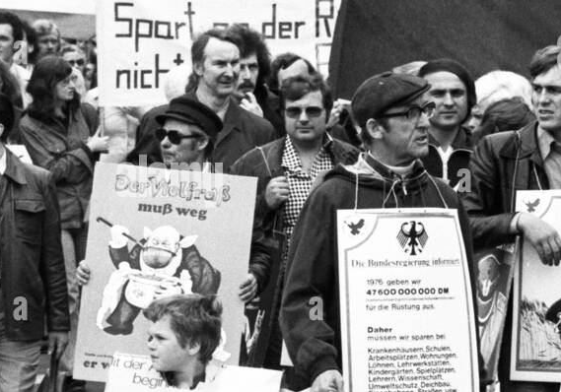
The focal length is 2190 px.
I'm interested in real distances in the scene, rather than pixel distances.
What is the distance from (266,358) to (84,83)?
4.43 meters

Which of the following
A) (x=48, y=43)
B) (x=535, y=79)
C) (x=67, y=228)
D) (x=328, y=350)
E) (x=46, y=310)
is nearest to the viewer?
(x=328, y=350)

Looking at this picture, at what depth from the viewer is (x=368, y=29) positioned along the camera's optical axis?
390 inches

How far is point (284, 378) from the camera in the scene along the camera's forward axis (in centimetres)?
942

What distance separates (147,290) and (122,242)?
8.6 inches

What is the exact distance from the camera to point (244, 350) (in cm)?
900

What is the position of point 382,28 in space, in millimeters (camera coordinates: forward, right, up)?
(9923, 457, 757)

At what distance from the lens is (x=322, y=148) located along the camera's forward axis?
30.6 feet

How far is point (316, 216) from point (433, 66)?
8.03 ft

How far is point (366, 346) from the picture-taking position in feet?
22.0

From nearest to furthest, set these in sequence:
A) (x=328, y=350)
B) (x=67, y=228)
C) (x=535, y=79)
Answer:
(x=328, y=350) → (x=535, y=79) → (x=67, y=228)

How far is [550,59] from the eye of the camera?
7.88 m

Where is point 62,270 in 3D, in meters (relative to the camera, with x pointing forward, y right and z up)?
(9.39, -0.94, -0.32)

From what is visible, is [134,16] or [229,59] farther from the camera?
[134,16]

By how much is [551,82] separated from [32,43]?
12.0 metres

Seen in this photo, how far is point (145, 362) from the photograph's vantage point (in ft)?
23.1

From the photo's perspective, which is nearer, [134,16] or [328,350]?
[328,350]

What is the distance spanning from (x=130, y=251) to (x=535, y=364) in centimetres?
198

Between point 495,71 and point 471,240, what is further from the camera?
point 495,71

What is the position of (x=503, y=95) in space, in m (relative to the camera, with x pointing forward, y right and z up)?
(9.64, 0.97, 0.44)

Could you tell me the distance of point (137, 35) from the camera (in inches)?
500

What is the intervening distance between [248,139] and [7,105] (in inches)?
47.9

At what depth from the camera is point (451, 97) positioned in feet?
30.1
